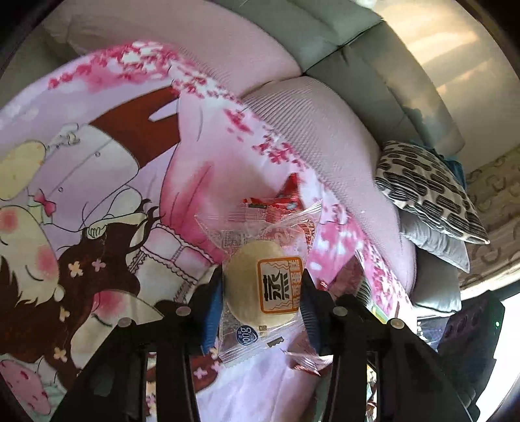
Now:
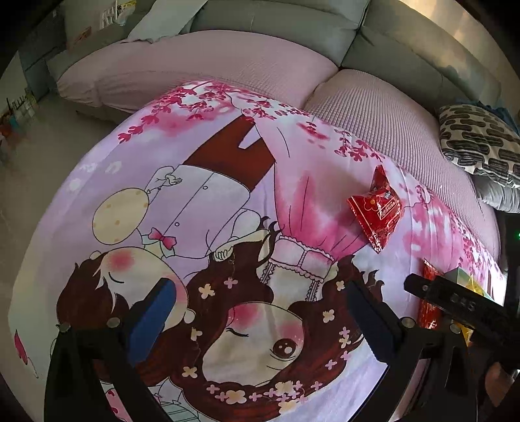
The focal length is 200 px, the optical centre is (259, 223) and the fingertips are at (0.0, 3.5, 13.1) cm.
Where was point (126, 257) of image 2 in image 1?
[12, 217]
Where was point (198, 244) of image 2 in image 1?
[74, 216]
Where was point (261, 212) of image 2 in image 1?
[144, 193]
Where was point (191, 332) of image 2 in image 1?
[60, 311]
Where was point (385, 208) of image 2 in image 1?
[285, 219]
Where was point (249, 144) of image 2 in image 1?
[161, 117]
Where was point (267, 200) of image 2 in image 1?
[154, 181]
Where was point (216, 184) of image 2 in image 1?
[109, 153]
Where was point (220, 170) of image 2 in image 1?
[119, 139]
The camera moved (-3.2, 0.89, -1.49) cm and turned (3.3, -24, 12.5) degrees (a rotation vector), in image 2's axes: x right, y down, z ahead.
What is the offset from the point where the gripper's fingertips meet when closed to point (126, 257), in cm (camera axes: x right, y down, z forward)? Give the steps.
Same point in image 1: (12, 217)
Lens distortion: too large to triangulate
Estimated depth ≈ 14.8 cm
Right of the camera ≈ -11.8 cm
Down from the camera ≈ 3.1 cm
From the fingertips = (right, down, depth) - fingertips = (-11.8, 3.1, 14.8) - (0.0, 3.5, 13.1) = (-11.8, -0.4, 1.7) cm
Between the fingers? no
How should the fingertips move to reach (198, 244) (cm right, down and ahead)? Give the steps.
Same point in image 1: (74, 216)
Lens distortion: too large to triangulate
Estimated depth ≈ 16.5 cm
Right of the camera ≈ -5.2 cm
Down from the camera ≈ 1.8 cm
From the fingertips = (right, down, depth) - fingertips = (-5.2, 1.8, 16.5) - (0.0, 3.5, 13.1) = (-5.2, -1.7, 3.4) cm
Between the fingers? no
